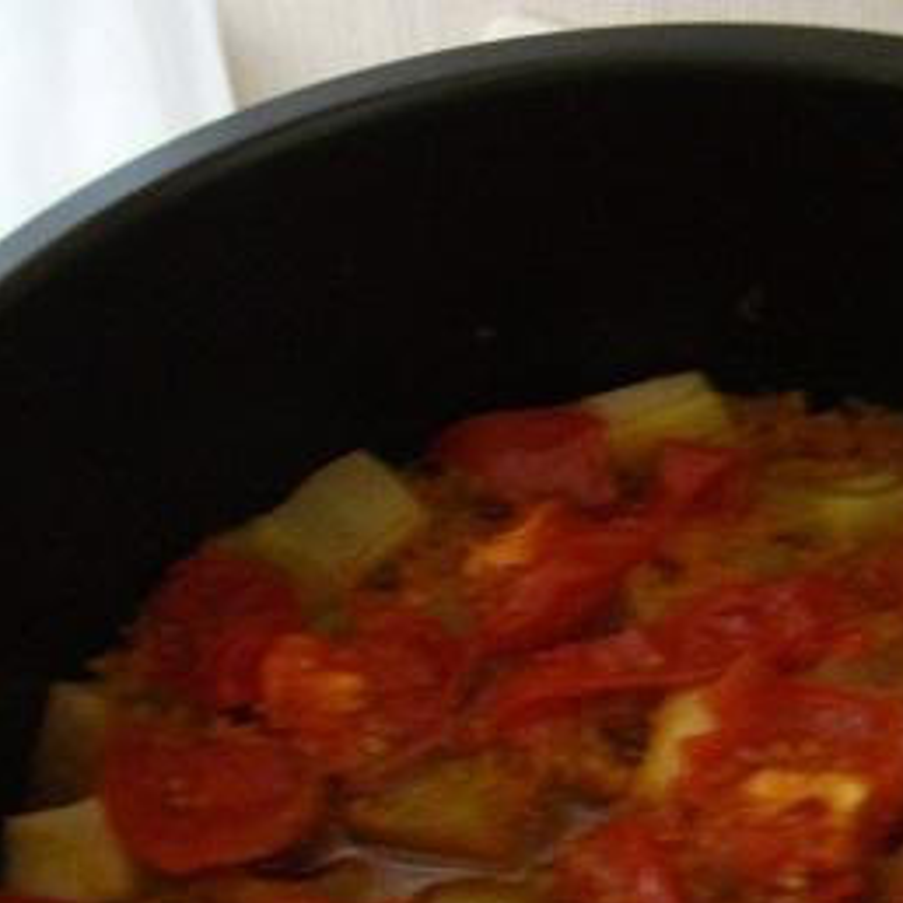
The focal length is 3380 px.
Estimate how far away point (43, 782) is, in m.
0.456
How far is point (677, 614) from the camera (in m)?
0.462
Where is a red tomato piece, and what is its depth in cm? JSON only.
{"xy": [680, 649], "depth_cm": 45.6}
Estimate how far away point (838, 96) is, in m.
0.452
